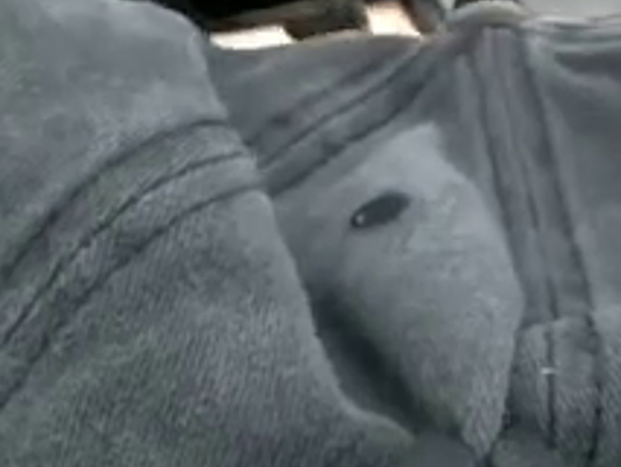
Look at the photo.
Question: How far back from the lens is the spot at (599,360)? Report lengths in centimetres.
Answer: It's roughly 10.7 centimeters from the lens.

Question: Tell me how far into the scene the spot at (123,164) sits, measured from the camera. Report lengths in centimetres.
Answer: 11.7 centimeters from the camera.

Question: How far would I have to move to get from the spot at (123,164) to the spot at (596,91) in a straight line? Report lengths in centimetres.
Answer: It's about 6.5 centimeters.

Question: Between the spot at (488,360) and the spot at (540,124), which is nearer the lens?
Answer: The spot at (488,360) is the nearer one.

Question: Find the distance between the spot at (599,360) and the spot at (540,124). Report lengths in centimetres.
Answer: The distance is about 3.8 centimeters.

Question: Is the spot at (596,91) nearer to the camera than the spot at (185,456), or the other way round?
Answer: The spot at (185,456) is nearer the lens.

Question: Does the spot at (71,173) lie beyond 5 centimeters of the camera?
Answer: Yes.

